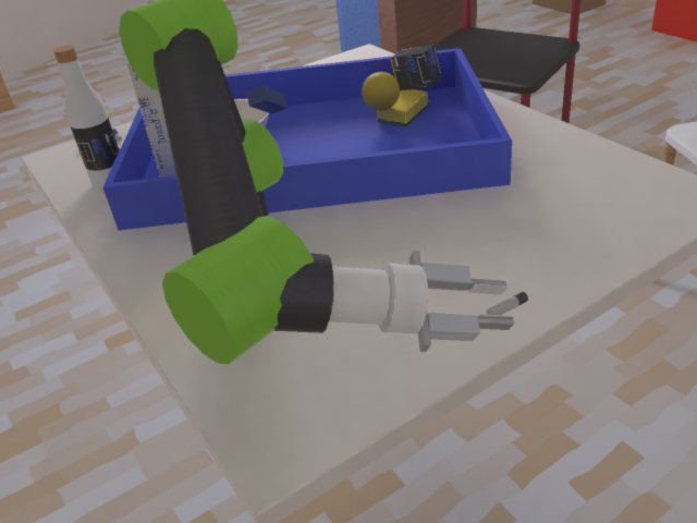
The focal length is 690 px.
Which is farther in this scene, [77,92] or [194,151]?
[77,92]

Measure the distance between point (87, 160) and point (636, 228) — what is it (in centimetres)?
84.4

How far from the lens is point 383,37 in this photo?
2.466m

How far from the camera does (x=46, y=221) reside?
8.291 feet

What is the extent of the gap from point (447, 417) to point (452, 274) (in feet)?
3.458

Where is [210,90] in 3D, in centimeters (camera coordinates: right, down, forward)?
(-13.5, -16.7, 67.8)

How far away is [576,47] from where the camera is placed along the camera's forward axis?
2.175 metres

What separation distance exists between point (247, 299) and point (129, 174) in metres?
0.649

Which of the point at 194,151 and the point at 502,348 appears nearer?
the point at 194,151

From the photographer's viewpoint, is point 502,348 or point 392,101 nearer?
point 502,348

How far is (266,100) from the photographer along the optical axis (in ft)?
3.753

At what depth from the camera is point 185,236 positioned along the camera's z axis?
1.016m

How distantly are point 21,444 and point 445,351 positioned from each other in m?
1.324

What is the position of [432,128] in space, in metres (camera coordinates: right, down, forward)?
(0.150, -0.237, 1.218)

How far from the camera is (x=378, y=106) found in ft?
3.926

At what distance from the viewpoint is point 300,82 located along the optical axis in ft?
4.367

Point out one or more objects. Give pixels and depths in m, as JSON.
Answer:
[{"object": "bottle", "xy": [87, 119], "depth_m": 1.078}, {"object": "battery", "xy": [508, 304], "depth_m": 0.624}, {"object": "box", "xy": [416, 68], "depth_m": 1.241}, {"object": "block", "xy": [266, 99], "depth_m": 1.141}]

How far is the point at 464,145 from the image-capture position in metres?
1.001
